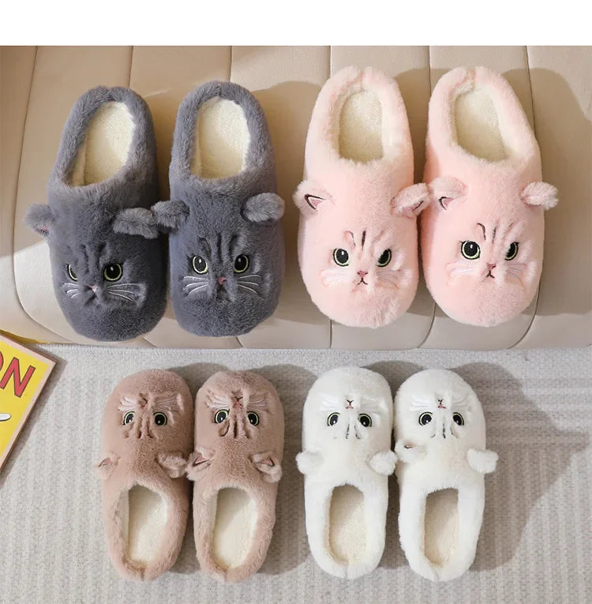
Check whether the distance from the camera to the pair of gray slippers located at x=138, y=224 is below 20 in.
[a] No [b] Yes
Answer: a
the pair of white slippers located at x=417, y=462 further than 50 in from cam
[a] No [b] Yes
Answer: a
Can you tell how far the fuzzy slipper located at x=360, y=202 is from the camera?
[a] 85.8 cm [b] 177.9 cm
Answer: a
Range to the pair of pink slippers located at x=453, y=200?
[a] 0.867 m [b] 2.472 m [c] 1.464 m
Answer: a
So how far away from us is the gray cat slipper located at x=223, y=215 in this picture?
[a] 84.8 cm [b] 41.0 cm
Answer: a
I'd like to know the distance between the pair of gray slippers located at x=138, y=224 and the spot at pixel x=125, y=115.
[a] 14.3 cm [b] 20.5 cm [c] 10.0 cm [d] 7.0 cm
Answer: a
